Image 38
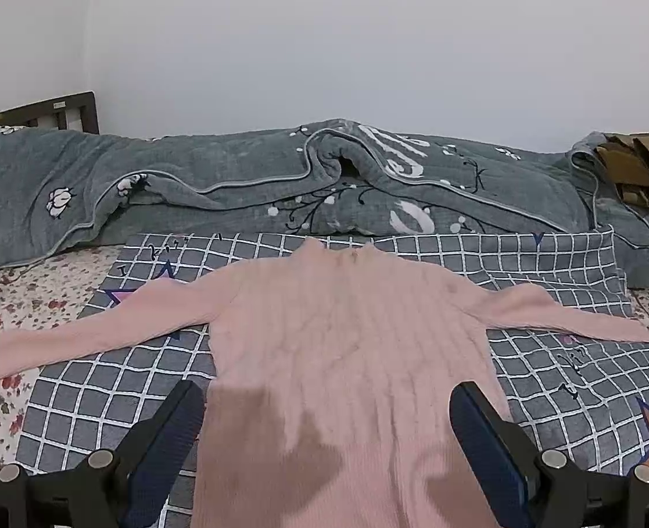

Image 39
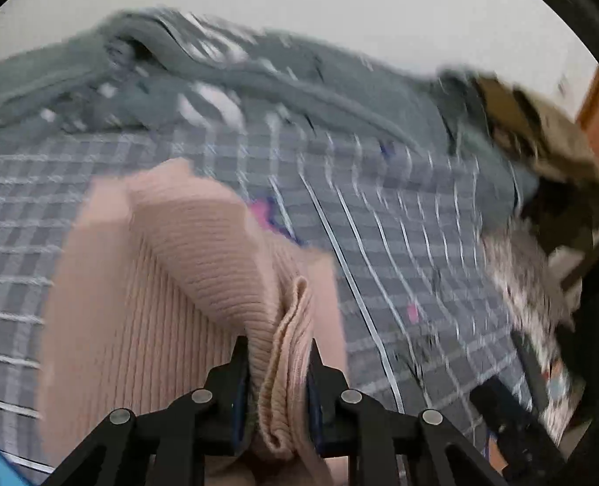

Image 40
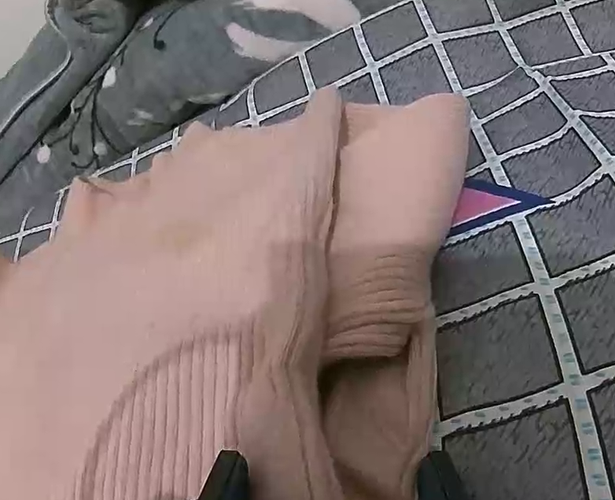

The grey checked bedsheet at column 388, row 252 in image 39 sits 326 millimetres from the camera.
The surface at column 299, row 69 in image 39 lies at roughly 382 millimetres from the camera.
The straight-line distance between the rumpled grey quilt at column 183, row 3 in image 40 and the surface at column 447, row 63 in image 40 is 229 millimetres.
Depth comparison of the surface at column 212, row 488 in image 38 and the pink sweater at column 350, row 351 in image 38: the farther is the pink sweater at column 350, row 351 in image 38.
